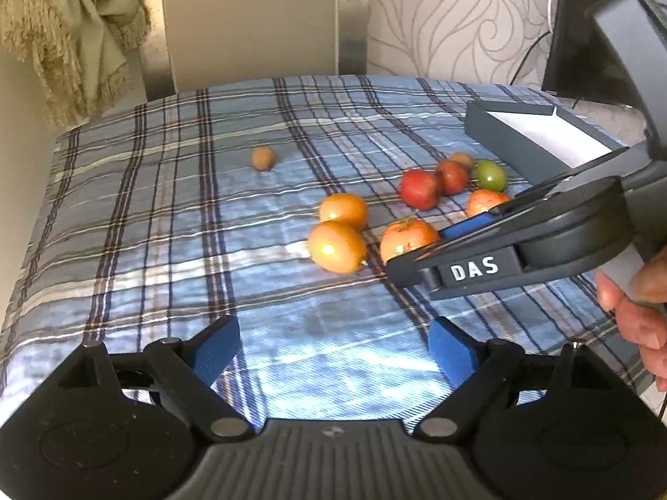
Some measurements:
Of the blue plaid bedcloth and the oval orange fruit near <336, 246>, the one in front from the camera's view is the oval orange fruit.
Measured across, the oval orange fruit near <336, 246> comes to 3.7 centimeters.
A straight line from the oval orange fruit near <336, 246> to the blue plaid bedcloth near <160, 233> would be 14.3 centimeters long.
